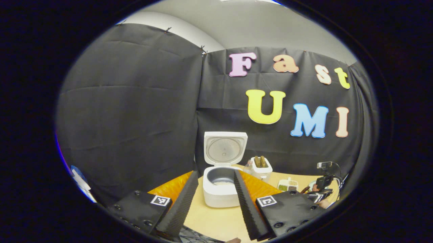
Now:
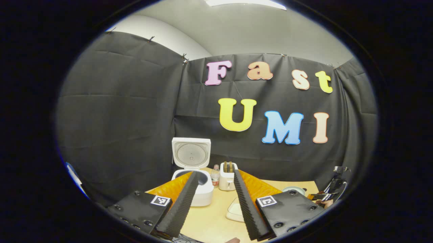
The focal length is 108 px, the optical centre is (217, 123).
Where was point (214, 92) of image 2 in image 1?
[241, 84]
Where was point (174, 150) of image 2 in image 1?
[205, 146]
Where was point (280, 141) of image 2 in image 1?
[307, 134]
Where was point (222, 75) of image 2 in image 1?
[248, 67]
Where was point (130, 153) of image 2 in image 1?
[149, 150]
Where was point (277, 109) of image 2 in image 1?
[305, 102]
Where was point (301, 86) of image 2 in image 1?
[325, 81]
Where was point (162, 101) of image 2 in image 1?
[184, 93]
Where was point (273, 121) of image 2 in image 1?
[302, 114]
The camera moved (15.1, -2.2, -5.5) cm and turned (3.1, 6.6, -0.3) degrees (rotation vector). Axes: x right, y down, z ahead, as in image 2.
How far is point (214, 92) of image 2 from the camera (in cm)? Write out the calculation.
In image 1: (241, 84)
Lens distortion: too large to triangulate
Estimated depth ≈ 110.0 cm
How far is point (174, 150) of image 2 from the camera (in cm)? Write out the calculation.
In image 1: (205, 146)
Lens distortion: too large to triangulate
Estimated depth ≈ 67.1 cm
